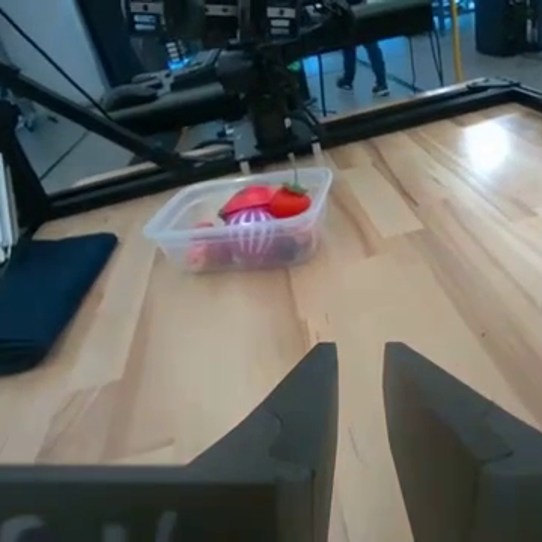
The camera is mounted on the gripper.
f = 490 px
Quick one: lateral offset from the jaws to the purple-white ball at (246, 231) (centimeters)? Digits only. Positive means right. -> -7.6
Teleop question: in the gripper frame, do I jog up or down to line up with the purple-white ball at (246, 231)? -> down
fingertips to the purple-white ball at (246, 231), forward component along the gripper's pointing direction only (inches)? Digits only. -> 12.5
